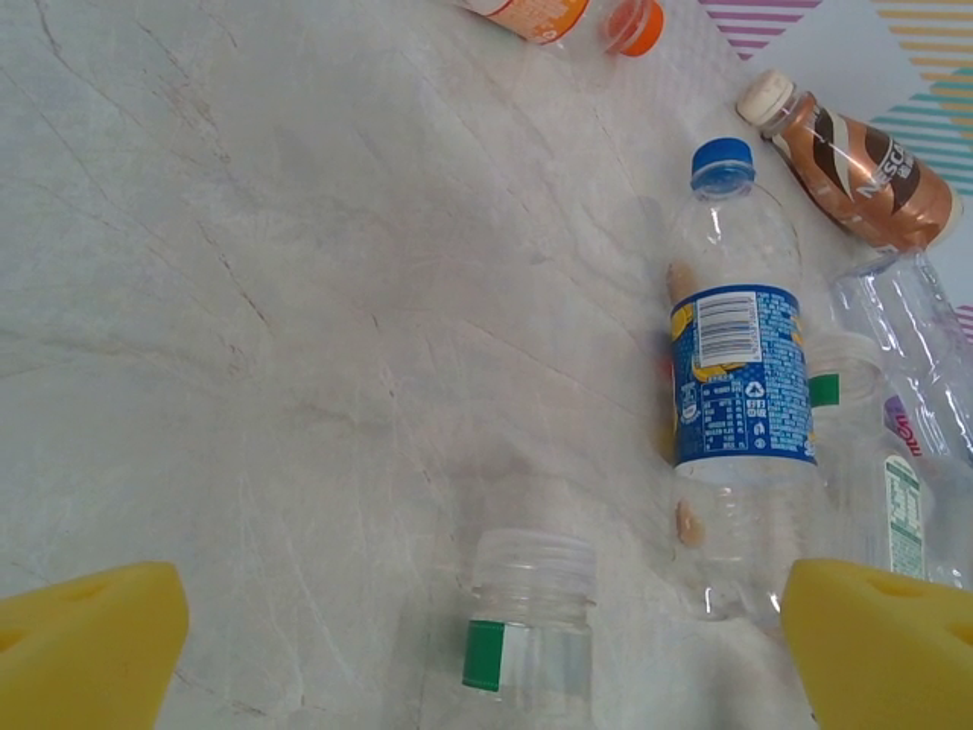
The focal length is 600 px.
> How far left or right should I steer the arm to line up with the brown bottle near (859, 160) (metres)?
0.247 m right.
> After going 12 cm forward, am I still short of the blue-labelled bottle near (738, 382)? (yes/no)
Yes.
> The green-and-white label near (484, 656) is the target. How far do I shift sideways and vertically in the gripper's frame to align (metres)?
0.001 m right; 0.083 m down.
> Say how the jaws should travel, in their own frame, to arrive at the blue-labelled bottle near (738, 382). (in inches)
4.2 in right; 1.6 in down; 5.9 in forward.
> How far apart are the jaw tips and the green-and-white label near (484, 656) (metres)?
0.099 m.
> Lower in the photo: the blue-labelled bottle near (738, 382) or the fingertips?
The fingertips.
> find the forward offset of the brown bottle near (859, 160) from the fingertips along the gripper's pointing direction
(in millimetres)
333 mm.
